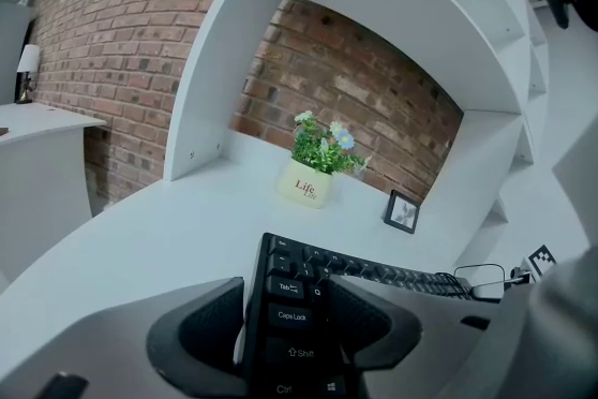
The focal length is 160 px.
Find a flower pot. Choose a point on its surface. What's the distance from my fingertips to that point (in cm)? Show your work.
Where the fingertips would meet: pixel (297, 269), depth ≈ 11.0 cm
Flower pot: pixel (304, 183), depth ≈ 31.5 cm
Ahead = object depth - fingertip depth = 31.5 - 11.0 = 20.5 cm
Right of the fingertips ≈ 2.9 cm
Down from the fingertips ≈ -7.5 cm
Straight-line distance = √(ahead² + right² + down²) = √(20.5² + 2.9² + (-7.5)²) = 22.0 cm
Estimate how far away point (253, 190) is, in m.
0.31
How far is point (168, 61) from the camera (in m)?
0.37
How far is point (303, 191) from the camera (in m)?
0.32
